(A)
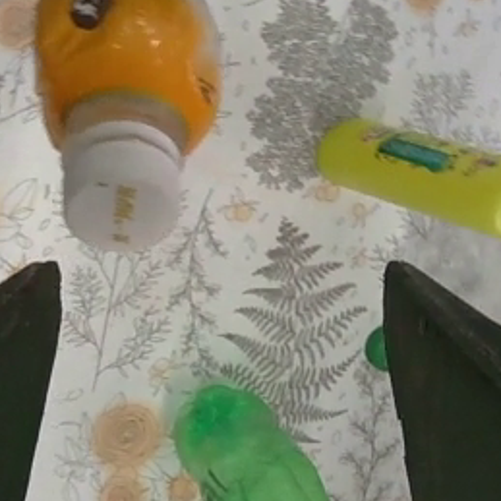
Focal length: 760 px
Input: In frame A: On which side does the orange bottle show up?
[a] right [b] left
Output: b
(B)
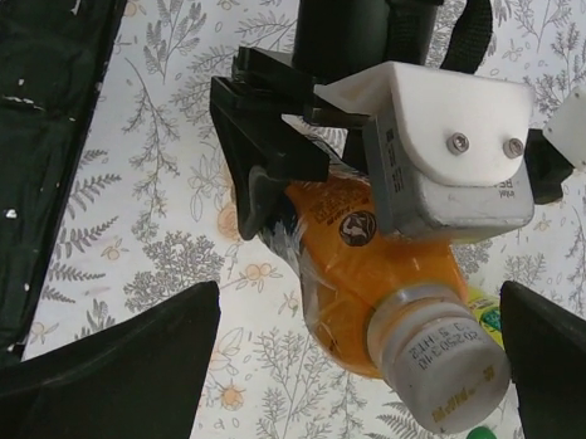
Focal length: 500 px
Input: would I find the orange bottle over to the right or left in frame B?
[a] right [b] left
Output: a
